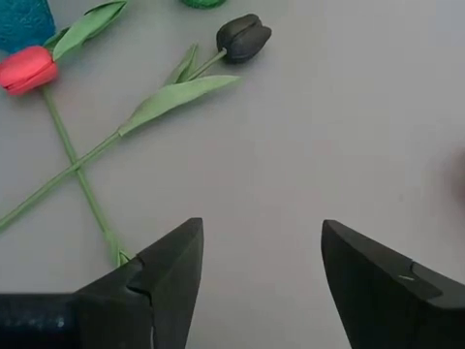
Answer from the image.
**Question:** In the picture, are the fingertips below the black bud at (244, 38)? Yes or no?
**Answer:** Yes.

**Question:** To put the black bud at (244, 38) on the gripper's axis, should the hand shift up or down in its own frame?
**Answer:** It's up in the gripper's frame.

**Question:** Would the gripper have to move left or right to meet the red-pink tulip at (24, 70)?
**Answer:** Left, judging by the image.

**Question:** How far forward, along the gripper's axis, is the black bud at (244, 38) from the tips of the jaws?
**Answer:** Around 182 mm forward.

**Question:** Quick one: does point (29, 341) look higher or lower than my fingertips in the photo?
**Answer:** In the photo, point (29, 341) appears lower than the fingertips.

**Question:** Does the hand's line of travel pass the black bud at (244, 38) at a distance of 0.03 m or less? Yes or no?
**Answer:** no

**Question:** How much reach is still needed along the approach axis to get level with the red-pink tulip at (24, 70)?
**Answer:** 149 mm more.

